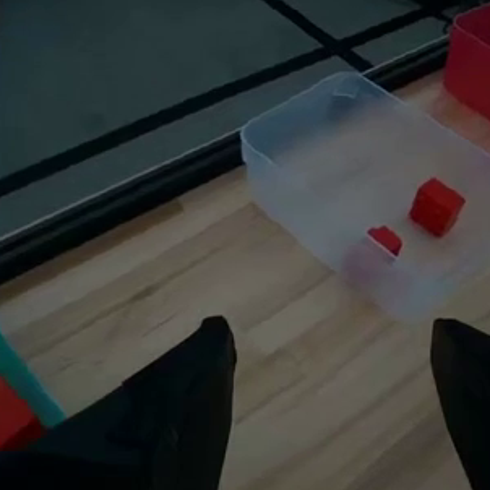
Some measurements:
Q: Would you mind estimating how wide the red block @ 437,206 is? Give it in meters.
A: 0.03m
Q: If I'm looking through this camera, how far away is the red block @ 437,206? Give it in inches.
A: 15in
